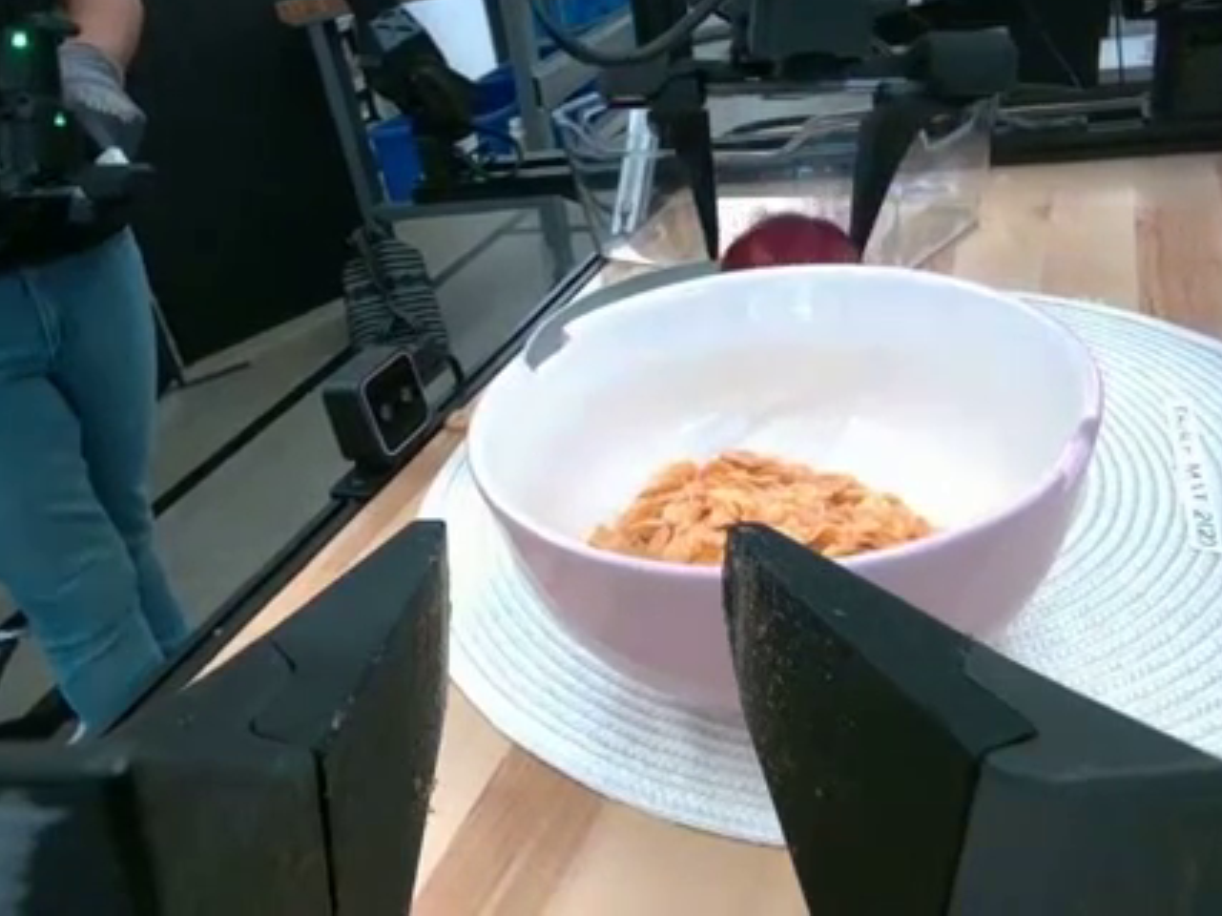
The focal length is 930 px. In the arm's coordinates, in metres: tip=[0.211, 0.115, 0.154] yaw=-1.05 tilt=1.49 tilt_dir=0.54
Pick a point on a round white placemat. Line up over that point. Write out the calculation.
Round white placemat: at (1214, 614)
Where the gripper would land: below the image
Offset right in the image ≈ 0.176 m
Offset up in the image ≈ 0.141 m
Image right, in the arm's axes = (cos(yaw), sin(yaw)) = (cos(-1.05), sin(-1.05)) = (0.498, -0.867)
Image up, in the arm's axes = (-sin(yaw), cos(yaw)) = (0.867, 0.498)
Move = offset right × image right + offset up × image up = 0.176 × (0.498, -0.867) + 0.141 × (0.867, 0.498) = (0.210, -0.082) m
Goal = tip + move = (0.211, 0.115) + (0.210, -0.082) = (0.421, 0.033) m
Distance to move = √(0.210² + (-0.082)²) = 0.225 m
Lined up already (within 0.02 m)? 0.225 ≥ 0.02, so no
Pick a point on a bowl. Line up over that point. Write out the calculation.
Bowl: at (897, 376)
Where the gripper would land: below the image
Offset right in the image ≈ 0.110 m
Offset up in the image ≈ 0.215 m
Image right, in the arm's axes = (cos(yaw), sin(yaw)) = (cos(-1.05), sin(-1.05)) = (0.498, -0.867)
Image up, in the arm's axes = (-sin(yaw), cos(yaw)) = (0.867, 0.498)
Move = offset right × image right + offset up × image up = 0.110 × (0.498, -0.867) + 0.215 × (0.867, 0.498) = (0.241, 0.012) m
Goal = tip + move = (0.211, 0.115) + (0.241, 0.012) = (0.452, 0.127) m
Distance to move = √(0.241² + 0.012²) = 0.241 m
Lined up already (within 0.02 m)? 0.241 ≥ 0.02, so no
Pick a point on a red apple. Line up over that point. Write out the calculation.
Red apple: at (794, 239)
Where the gripper would land: below the image
Offset right in the image ≈ 0.113 m
Offset up in the image ≈ 0.364 m
Image right, in the arm's axes = (cos(yaw), sin(yaw)) = (cos(-1.05), sin(-1.05)) = (0.498, -0.867)
Image up, in the arm's axes = (-sin(yaw), cos(yaw)) = (0.867, 0.498)
Move = offset right × image right + offset up × image up = 0.113 × (0.498, -0.867) + 0.364 × (0.867, 0.498) = (0.372, 0.083) m
Goal = tip + move = (0.211, 0.115) + (0.372, 0.083) = (0.583, 0.198) m
Distance to move = √(0.372² + 0.083²) = 0.381 m
Lined up already (within 0.02 m)? 0.381 ≥ 0.02, so no
